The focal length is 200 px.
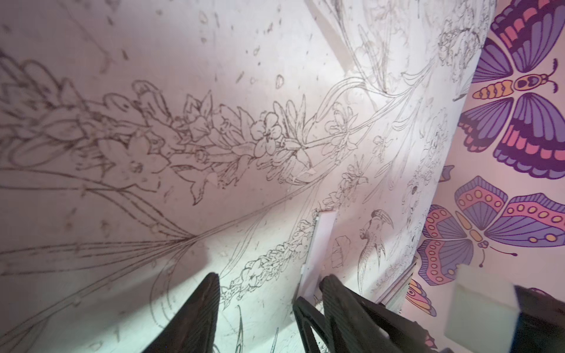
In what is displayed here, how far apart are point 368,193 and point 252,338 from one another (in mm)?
164

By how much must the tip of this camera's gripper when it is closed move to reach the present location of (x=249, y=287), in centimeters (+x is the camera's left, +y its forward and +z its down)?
(1.5, 3.3, 1.9)

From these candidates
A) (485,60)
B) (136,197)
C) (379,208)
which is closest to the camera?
(136,197)

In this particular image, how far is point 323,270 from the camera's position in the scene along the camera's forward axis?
0.189 meters

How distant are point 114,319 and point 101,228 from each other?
0.130ft

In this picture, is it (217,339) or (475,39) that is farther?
(475,39)

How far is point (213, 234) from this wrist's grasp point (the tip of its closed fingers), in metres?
0.037

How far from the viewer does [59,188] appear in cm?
6.1

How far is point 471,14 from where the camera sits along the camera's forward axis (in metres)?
0.276

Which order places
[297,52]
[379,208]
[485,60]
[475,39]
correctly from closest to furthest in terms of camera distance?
[297,52]
[379,208]
[475,39]
[485,60]

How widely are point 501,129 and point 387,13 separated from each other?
0.437m

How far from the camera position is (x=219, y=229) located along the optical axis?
10.2 centimetres

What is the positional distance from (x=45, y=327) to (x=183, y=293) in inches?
1.81

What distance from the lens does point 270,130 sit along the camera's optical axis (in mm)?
107

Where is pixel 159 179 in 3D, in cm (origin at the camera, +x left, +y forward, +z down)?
(4.5, 7.8, 0.2)

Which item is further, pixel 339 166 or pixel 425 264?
pixel 425 264

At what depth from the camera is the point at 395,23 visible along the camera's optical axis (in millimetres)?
158

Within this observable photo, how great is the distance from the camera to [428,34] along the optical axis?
20.2cm

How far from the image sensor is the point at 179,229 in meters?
0.089

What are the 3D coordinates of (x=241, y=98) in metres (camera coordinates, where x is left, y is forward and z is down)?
(0.014, 0.092, -0.033)

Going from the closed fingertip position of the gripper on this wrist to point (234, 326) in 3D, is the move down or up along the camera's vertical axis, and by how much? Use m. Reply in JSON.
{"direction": "down", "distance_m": 0.043}

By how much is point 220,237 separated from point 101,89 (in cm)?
7.4

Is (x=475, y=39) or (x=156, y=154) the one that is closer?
(x=156, y=154)

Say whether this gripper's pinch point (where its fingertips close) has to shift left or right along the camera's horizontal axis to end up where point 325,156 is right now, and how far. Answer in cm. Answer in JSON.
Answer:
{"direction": "right", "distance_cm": 3.8}

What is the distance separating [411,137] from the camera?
0.251 m

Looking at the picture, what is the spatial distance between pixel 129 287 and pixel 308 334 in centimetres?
14.1

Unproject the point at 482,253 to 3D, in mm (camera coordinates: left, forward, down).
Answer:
(-443, 416, 158)
